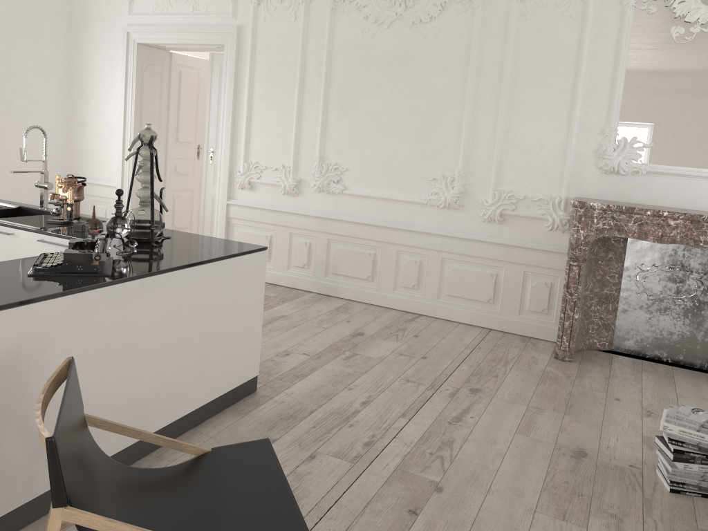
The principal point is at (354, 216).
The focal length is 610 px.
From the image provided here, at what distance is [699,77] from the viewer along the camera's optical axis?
4.58m

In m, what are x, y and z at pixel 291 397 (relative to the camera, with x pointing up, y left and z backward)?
(-1.08, 0.37, -3.64)

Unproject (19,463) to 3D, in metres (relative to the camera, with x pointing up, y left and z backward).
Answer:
(-0.90, 1.22, -2.23)

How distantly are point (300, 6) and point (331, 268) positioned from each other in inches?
101

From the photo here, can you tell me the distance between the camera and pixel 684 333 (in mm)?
4848

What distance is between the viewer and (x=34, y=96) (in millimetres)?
6956

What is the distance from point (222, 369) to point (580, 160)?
3309 millimetres

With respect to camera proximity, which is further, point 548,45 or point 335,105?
point 335,105

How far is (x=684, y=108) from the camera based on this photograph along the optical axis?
4.64m

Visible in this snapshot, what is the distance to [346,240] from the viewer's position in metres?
5.92

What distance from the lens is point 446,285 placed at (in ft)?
18.1

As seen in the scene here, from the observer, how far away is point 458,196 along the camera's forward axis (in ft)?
17.6

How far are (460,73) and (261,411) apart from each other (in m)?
3.35

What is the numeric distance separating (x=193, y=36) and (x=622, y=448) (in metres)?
5.48

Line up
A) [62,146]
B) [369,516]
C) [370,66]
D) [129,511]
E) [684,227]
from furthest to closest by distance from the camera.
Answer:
[62,146] → [370,66] → [684,227] → [369,516] → [129,511]

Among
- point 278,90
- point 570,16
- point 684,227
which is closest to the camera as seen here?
point 684,227

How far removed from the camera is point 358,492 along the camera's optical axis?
271 cm

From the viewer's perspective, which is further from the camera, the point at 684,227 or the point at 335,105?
the point at 335,105

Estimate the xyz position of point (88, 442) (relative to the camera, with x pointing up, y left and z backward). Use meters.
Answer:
(-0.72, 0.85, -1.95)

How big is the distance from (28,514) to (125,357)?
26.0 inches

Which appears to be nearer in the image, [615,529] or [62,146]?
[615,529]

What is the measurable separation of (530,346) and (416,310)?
1.10m

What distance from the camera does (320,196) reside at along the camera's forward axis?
6015 millimetres
